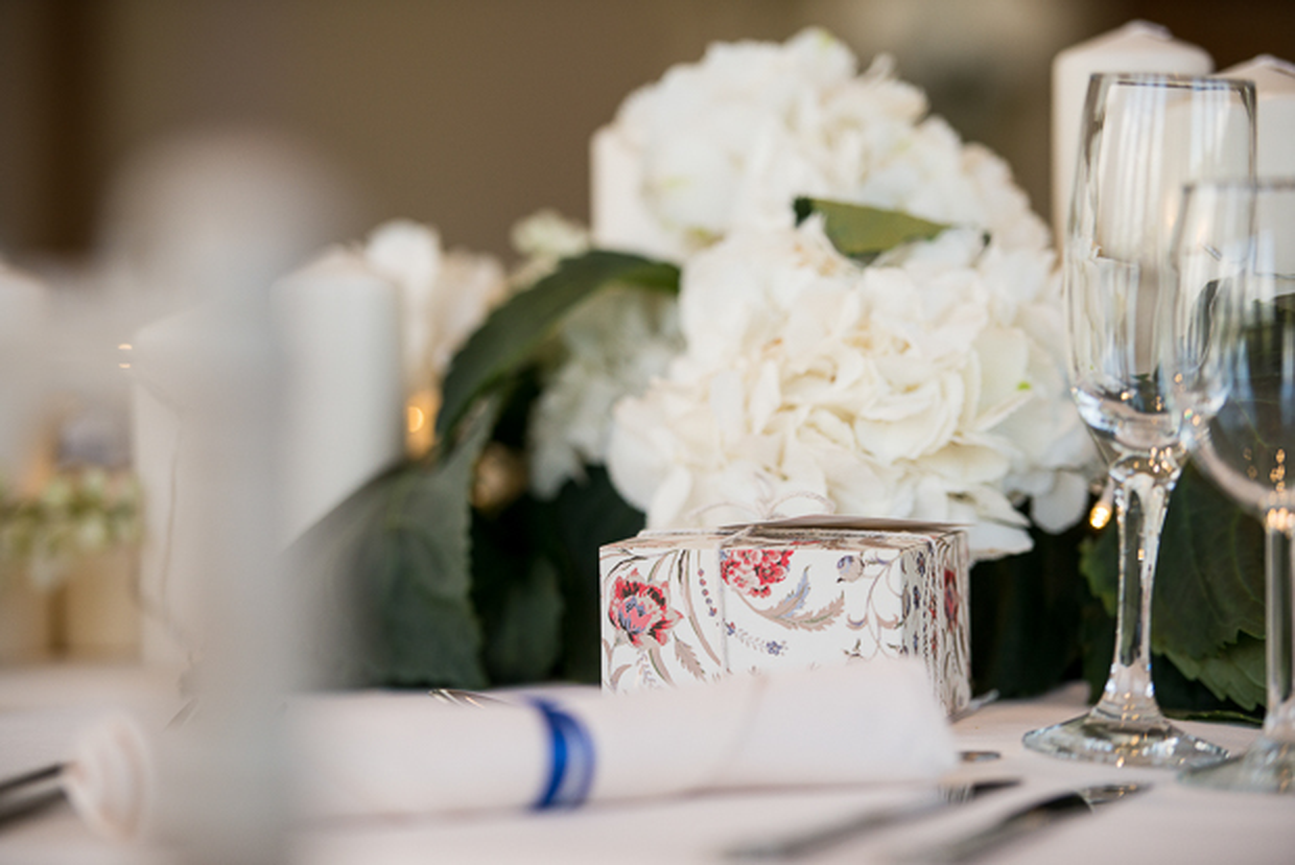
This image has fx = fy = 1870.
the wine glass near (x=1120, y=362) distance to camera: 544 millimeters
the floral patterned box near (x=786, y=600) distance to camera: 567 millimeters
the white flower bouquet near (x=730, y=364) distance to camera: 663 millimeters
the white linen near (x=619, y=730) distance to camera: 479 millimeters
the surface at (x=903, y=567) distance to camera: 557 millimeters
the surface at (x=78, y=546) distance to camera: 648 millimeters
